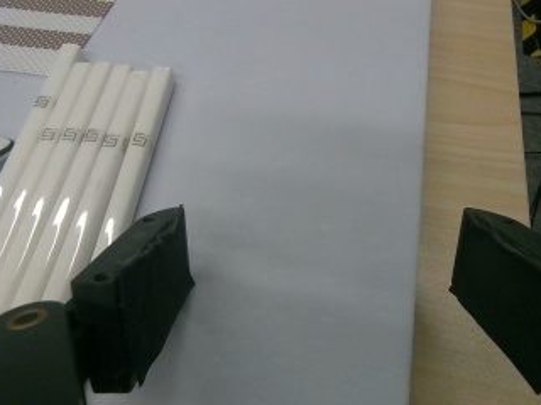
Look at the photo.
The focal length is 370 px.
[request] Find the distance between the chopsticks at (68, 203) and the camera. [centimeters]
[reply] 11.5cm.
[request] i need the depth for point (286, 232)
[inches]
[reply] 4.3in.
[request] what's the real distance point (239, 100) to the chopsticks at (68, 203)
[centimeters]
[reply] 6.7cm.
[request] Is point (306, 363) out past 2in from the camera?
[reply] Yes.
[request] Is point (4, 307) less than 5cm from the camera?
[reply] No.
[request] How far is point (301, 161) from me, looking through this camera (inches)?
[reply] 4.8in.
